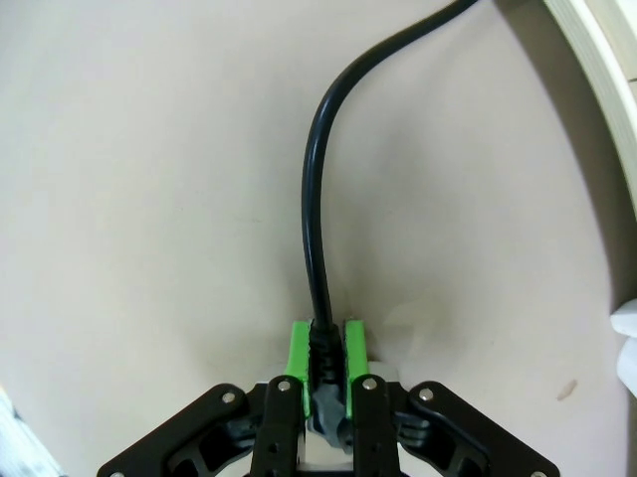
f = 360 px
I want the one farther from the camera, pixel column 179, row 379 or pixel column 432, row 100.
Pixel column 179, row 379
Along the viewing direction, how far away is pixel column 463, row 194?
Approx. 6.0 in
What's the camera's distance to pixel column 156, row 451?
Approx. 2.9 in
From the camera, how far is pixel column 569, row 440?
Approx. 7.0 in
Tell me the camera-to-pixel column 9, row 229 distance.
Approx. 6.3 in
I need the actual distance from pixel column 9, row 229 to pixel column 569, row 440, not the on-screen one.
Approx. 15.2 in
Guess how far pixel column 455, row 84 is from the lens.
Approx. 5.6 in
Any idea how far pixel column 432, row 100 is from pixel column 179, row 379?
Approx. 7.3 in
